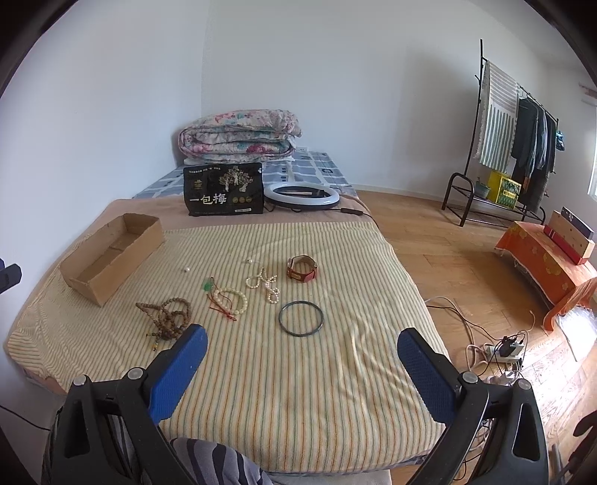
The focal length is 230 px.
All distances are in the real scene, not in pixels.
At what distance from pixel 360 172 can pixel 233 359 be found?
6.132 ft

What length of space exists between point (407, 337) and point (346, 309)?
27.6cm

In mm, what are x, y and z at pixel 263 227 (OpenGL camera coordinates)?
(-93, 82, -574)

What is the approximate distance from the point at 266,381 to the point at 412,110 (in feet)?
6.896

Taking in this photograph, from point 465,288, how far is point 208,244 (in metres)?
1.129

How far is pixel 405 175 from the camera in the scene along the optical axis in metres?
1.819

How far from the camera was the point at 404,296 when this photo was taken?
40.2cm

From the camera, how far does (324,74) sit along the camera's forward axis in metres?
1.326

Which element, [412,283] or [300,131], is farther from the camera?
[300,131]

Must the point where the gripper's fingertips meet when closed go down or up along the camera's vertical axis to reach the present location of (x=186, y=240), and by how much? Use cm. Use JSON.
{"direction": "up", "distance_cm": 8.3}

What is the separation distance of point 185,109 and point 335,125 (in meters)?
1.133

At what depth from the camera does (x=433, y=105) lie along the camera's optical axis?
1.407 meters

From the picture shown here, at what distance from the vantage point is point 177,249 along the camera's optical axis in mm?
479

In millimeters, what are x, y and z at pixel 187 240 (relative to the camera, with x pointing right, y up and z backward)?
(-274, 46, -513)

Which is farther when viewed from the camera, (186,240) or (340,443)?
(186,240)

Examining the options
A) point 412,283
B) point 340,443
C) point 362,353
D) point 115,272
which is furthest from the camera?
point 412,283

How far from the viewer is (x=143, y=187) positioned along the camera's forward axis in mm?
920

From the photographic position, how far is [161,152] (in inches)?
40.57

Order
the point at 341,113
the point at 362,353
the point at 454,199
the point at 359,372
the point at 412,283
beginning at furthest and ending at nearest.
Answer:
the point at 454,199 > the point at 341,113 > the point at 412,283 > the point at 362,353 > the point at 359,372

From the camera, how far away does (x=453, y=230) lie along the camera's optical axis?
1.432 metres

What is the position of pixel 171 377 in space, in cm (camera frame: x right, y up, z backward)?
(-4.9, -4.5, -6.9)

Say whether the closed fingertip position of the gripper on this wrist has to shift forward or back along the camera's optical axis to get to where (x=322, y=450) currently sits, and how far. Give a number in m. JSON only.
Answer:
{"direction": "forward", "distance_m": 0.062}

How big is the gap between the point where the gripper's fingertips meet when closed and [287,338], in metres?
0.207

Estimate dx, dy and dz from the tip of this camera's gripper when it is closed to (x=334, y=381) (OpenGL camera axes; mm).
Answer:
(44, -122, -137)

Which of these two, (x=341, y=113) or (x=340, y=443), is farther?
(x=341, y=113)

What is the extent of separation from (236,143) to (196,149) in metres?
0.248

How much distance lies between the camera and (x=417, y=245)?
1.214 metres
